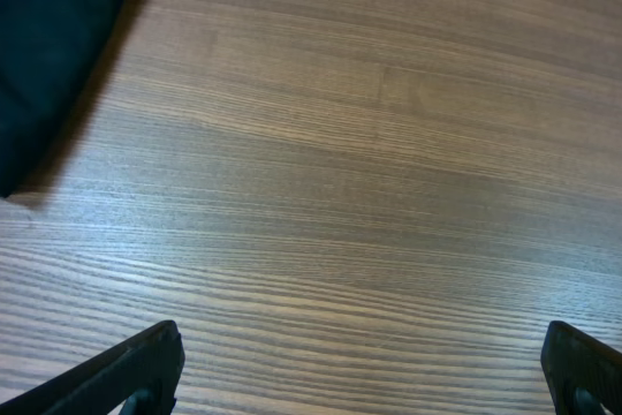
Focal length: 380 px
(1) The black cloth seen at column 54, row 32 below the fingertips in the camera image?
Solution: No.
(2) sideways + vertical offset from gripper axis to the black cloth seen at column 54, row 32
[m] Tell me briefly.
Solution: The gripper should go 0.241 m left and 0.068 m up.
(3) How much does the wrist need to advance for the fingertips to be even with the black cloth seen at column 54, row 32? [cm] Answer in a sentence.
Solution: The approach-axis offset between the TCP and the black cloth seen at column 54, row 32 is 24.5 cm.
